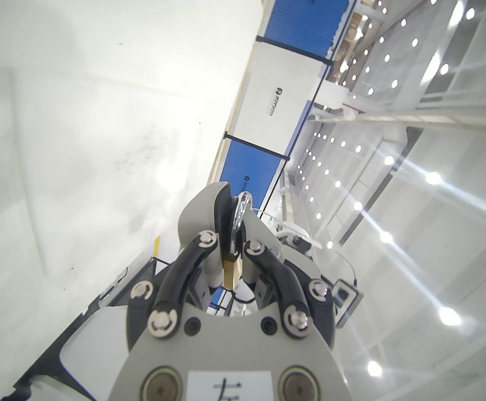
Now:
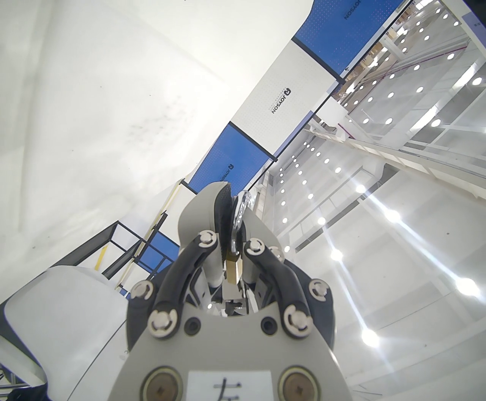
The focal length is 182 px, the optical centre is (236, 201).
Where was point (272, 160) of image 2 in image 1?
[285, 160]
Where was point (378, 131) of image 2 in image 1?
[387, 97]
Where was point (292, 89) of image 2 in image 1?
[283, 87]
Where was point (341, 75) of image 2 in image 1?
[327, 56]
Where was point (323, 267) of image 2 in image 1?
[375, 254]
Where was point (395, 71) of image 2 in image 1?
[383, 34]
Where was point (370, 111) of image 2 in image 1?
[371, 81]
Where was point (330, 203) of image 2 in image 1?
[361, 185]
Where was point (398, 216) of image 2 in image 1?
[439, 177]
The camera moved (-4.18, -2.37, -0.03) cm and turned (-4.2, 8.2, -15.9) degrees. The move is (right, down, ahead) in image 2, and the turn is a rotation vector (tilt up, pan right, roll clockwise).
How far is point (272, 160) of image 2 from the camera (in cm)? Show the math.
Same point in image 1: (285, 160)
Lens distortion: small
Corrected for the turn = (285, 160) rotated by (4.2, -8.2, 15.9) degrees = (270, 159)
Shift in x = 270 - 272 = -2 px, too small to triangulate
Depth by eye ≈ 326.7 cm
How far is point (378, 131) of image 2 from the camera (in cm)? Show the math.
Same point in image 1: (387, 97)
Lens distortion: too large to triangulate
Depth by eye ≈ 918.0 cm
